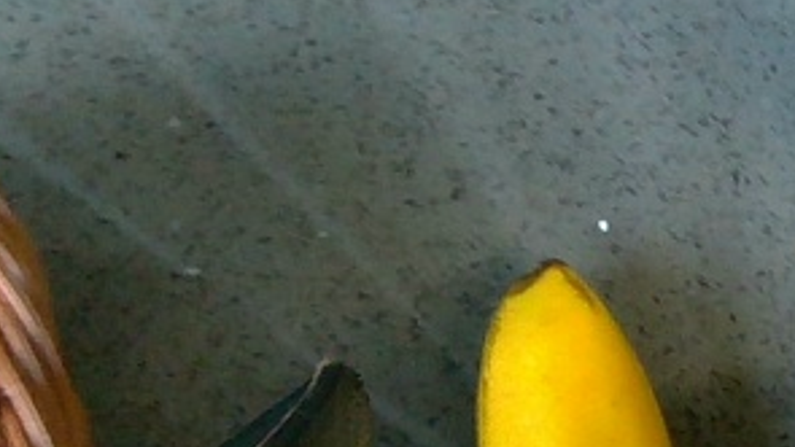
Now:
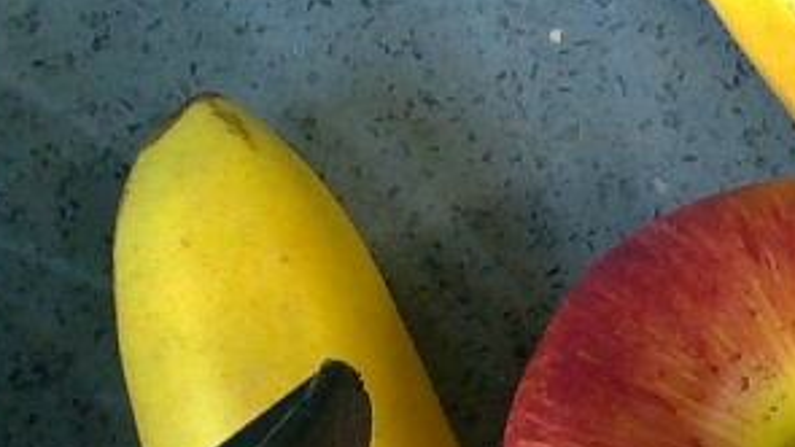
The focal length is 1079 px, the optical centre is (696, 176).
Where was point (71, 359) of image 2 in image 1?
[408, 437]
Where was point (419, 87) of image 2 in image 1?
[695, 271]
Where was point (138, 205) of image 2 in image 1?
[509, 341]
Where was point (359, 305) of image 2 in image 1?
[658, 446]
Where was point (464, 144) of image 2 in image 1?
[726, 322]
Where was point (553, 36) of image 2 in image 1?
out of view
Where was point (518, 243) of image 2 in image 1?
[758, 409]
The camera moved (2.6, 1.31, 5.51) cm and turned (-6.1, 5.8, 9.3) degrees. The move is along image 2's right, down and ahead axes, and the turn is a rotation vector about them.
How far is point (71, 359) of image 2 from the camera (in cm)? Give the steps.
Match in image 1: (408, 437)
Lens distortion: small
With the camera's turn undone = (408, 437) rotated by (6.1, -5.8, -9.3) degrees = (333, 376)
Disparity in x = 333 - 71 = 262 px
Pixels from centre = 333 - 696 = -363 px
Depth = (focal length × move right - pixels from centre × move ahead) / disparity = (1079 × 2.6 - (-363) × 5.51) / 262 = (2805.4 - (-2000.13)) / 262 = 4805.53 / 262 = 18.3 cm
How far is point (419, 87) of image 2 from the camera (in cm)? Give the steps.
Match in image 1: (695, 271)
Lens distortion: small
With the camera's turn undone = (695, 271) rotated by (6.1, -5.8, -9.3) degrees = (592, 164)
Disparity in x = 592 - 419 = 173 px
Pixels from centre = 592 - 696 = -104 px
Depth = (focal length × move right - pixels from centre × move ahead) / disparity = (1079 × 2.6 - (-104) × 5.51) / 173 = (2805.4 - (-573.04)) / 173 = 3378.44 / 173 = 19.5 cm
